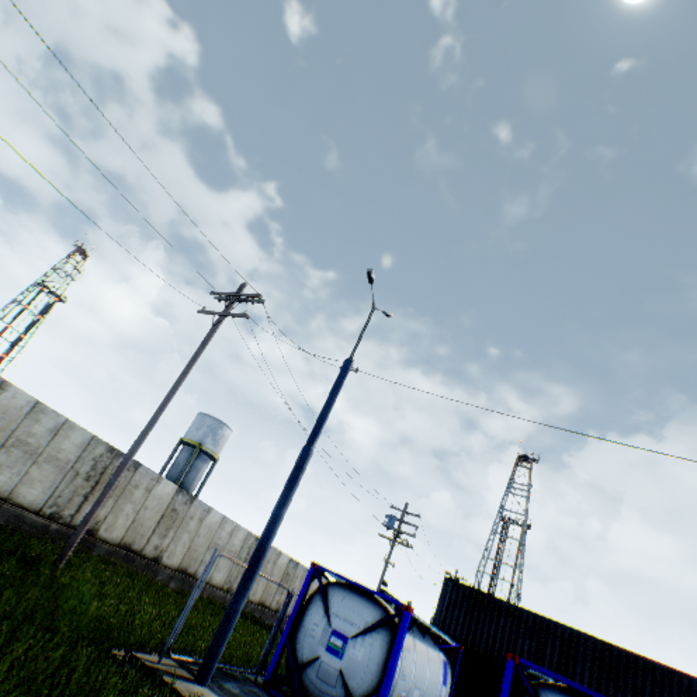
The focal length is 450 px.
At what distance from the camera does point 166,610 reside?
13.4m

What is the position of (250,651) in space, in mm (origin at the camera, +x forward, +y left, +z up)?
(13234, 2899, -8819)

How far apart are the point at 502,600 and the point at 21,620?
22.0m

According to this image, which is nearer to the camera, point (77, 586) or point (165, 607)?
point (77, 586)

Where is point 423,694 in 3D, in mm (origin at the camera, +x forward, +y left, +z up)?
(12861, -2011, -9530)

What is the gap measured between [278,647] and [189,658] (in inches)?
116

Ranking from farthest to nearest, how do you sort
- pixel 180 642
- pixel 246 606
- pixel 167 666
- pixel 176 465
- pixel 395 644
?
1. pixel 176 465
2. pixel 246 606
3. pixel 395 644
4. pixel 180 642
5. pixel 167 666

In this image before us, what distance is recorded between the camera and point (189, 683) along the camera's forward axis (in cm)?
846

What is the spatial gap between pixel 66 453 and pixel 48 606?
311 inches

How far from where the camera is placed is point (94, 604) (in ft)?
30.0

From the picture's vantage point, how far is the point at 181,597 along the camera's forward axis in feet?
59.6

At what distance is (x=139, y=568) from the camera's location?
17972 mm

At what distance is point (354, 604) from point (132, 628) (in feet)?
17.3

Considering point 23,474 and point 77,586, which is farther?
point 23,474

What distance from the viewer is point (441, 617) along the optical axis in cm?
2347

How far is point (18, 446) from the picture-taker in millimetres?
13566

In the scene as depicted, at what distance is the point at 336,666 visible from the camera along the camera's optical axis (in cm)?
1090

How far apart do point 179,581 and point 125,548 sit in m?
3.72

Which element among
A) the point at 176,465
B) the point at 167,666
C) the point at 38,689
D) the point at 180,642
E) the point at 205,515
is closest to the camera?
the point at 38,689

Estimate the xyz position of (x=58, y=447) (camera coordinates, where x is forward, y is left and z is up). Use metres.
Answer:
(14.62, 9.80, -3.33)

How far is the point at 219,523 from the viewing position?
21708 millimetres

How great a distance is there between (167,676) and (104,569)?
692 centimetres

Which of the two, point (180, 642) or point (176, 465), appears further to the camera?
point (176, 465)
